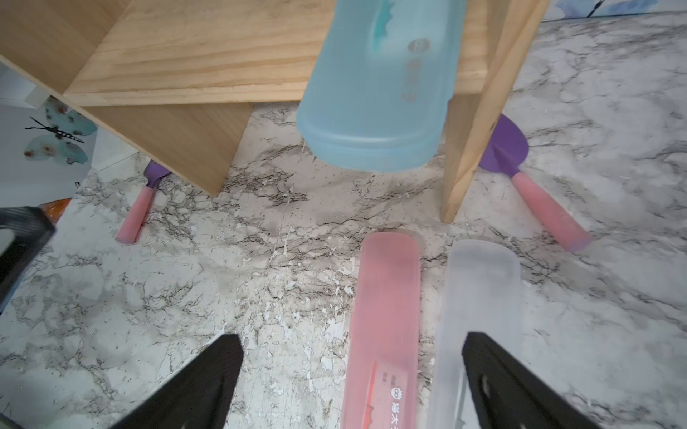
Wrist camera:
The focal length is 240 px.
Tell the distance of the fingers tips to the pink case @ (380, 392). Use millimeters. Digits only.
208
The purple trowel @ (506, 151) — how much sideways and how much up or down to line up in millimeters?
right 220, up 11
After going 600 millimetres forward, am I still short of the purple trowel @ (506, 151)?
No.
